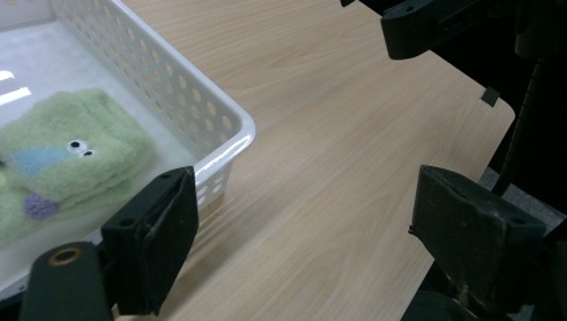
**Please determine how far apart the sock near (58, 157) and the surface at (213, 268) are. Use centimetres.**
11.7

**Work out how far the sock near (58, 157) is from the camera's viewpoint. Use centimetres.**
17.0

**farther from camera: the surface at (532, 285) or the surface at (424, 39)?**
surface at (424, 39)

